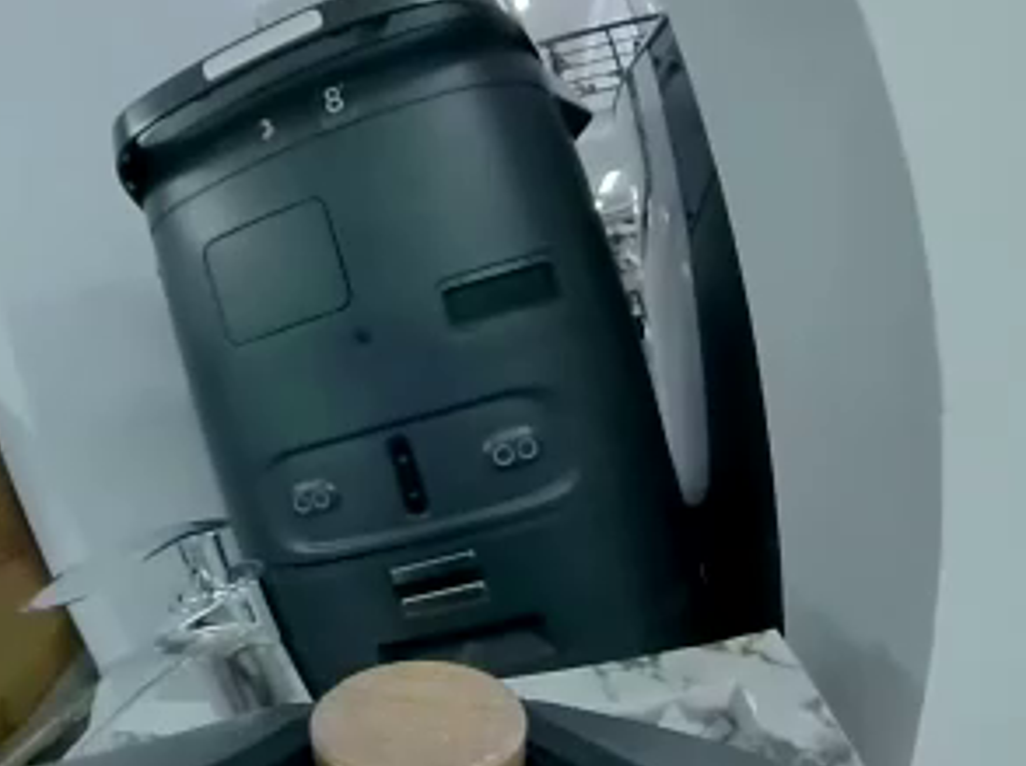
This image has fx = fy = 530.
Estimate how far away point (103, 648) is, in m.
0.63
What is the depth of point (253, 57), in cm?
43.4
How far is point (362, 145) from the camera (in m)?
0.50
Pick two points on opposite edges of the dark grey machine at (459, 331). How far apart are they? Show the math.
Physical span ≈ 52.3 cm
Endpoints: (192, 401), (626, 289)
Span in the image = √((626 − 192)² + (401 − 289)²) = 448 px
